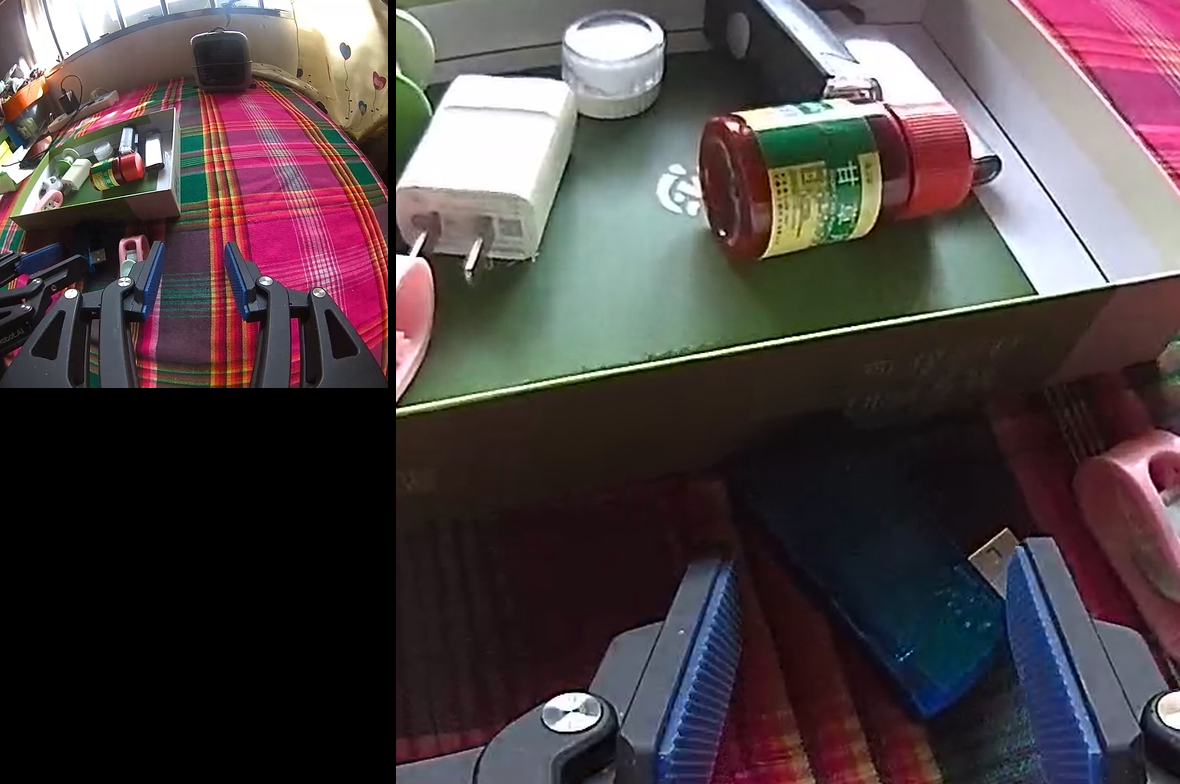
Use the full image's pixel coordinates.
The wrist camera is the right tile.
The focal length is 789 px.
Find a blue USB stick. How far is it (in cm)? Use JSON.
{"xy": [892, 577], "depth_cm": 12.3}
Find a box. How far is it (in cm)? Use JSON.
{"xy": [566, 473], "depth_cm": 12.3}
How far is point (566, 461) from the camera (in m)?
0.119
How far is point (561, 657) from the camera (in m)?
0.115
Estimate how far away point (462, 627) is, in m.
0.113
